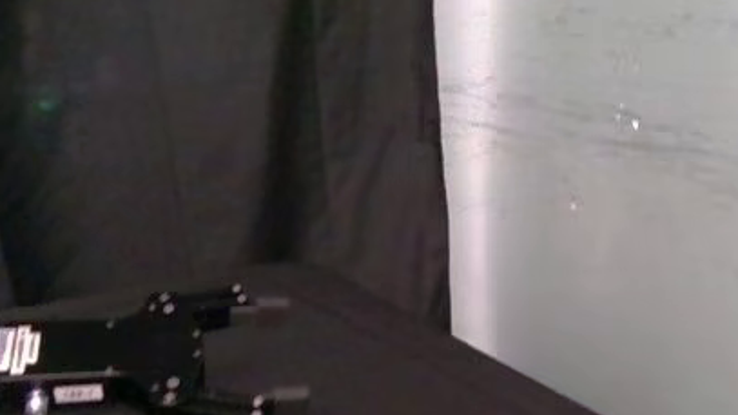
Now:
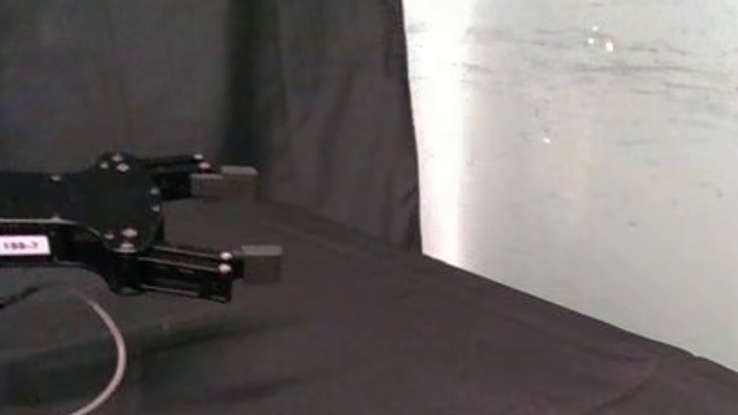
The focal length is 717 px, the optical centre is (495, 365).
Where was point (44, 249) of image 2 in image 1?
[98, 395]
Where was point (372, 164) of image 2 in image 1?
[404, 223]
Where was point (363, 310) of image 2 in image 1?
[387, 403]
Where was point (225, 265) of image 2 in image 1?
[257, 412]
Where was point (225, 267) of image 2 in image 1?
[257, 414]
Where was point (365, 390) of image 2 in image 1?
out of view
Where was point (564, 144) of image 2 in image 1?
[590, 212]
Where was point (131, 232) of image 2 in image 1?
[174, 382]
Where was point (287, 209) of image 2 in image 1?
[321, 273]
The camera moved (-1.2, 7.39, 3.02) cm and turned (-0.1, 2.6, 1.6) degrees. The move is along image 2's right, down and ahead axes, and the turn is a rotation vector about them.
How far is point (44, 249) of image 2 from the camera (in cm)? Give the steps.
In image 1: (98, 395)
Lens distortion: small
With the camera's turn undone = (98, 395) rotated by (0.1, -2.6, -1.6) degrees = (55, 406)
Disparity in y = 406 - 249 = 157 px
Pixels from centre = 406 - 365 = 41 px
Depth = (focal length * move down - pixels from centre * move ahead) / disparity = (717 * 7.39 - 41 * 3.02) / 157 = (5298.63 - 123.82) / 157 = 5174.81 / 157 = 33.0 cm
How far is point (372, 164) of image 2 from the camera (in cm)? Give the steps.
In image 1: (404, 223)
Lens distortion: small
With the camera's turn undone = (404, 223) rotated by (0.1, -2.6, -1.6) degrees = (367, 224)
Disparity in y = 224 - 164 = 60 px
Pixels from centre = 224 - 365 = -141 px
Depth = (focal length * move down - pixels from centre * move ahead) / disparity = (717 * 7.39 - (-141) * 3.02) / 60 = (5298.63 - (-425.82)) / 60 = 5724.45 / 60 = 95.4 cm
